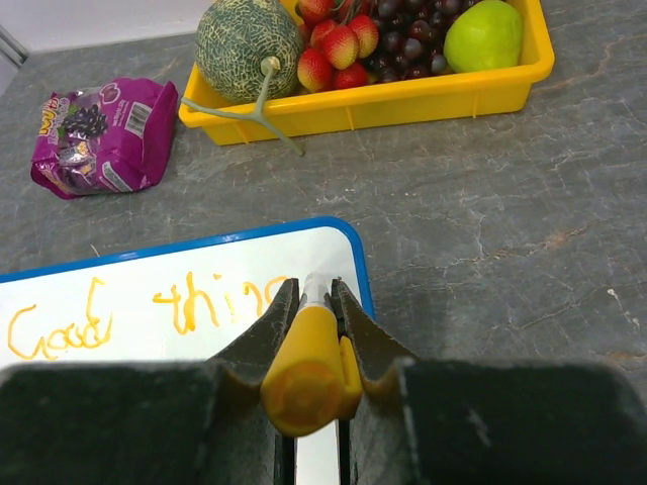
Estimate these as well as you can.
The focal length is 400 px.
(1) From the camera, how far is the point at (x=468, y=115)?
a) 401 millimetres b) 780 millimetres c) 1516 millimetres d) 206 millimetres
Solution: a
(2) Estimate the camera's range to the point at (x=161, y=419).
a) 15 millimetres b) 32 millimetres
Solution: b
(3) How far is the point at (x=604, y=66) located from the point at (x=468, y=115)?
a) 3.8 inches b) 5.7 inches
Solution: b
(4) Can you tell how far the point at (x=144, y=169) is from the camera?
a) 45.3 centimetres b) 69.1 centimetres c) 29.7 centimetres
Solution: a
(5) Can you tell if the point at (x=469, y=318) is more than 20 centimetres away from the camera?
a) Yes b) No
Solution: a
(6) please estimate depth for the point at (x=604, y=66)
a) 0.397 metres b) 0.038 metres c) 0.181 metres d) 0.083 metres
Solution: a
